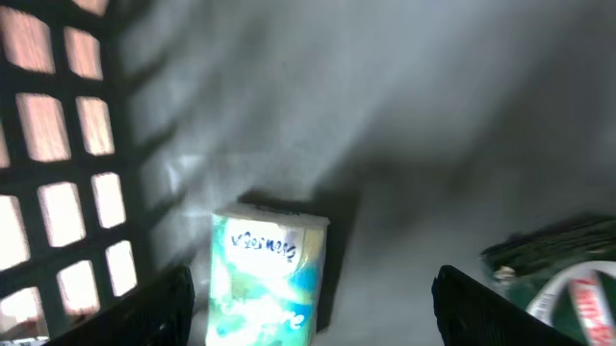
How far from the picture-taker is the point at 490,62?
142 millimetres

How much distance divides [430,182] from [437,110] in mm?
35

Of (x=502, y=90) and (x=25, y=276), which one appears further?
(x=502, y=90)

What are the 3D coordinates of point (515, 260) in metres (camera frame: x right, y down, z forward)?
(0.093, 0.040, 0.141)

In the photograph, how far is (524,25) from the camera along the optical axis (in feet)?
0.45

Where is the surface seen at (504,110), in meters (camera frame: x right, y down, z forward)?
(0.091, -0.030, 0.144)

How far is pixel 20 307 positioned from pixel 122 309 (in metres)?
0.09

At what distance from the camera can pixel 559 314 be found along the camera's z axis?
13.3 centimetres

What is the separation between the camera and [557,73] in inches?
5.48

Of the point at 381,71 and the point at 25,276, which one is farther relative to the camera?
the point at 381,71

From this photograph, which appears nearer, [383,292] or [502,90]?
[502,90]

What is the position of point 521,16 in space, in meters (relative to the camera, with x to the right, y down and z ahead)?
(0.094, -0.070, 0.137)

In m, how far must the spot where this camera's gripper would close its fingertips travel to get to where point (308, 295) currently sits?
0.05

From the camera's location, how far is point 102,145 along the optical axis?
0.15 m

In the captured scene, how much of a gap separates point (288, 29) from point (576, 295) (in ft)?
0.57

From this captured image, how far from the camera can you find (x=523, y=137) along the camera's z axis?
145 millimetres

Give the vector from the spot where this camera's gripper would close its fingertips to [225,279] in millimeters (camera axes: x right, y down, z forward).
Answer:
(-39, 16, 51)

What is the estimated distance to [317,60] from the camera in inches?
5.93

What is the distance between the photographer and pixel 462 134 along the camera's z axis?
0.15 metres

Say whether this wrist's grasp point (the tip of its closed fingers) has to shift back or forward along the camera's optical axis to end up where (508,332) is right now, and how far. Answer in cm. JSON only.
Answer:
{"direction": "back", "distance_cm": 3.5}

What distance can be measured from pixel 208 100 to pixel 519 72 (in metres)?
0.15

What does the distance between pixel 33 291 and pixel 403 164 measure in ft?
0.53

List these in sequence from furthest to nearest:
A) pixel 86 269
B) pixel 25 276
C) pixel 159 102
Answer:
pixel 159 102, pixel 86 269, pixel 25 276

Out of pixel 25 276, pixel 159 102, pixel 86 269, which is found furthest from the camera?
pixel 159 102

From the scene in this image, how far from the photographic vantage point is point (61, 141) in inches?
5.04

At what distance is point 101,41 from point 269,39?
78mm

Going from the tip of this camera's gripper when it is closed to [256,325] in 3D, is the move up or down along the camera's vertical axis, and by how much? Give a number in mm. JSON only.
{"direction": "down", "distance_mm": 38}
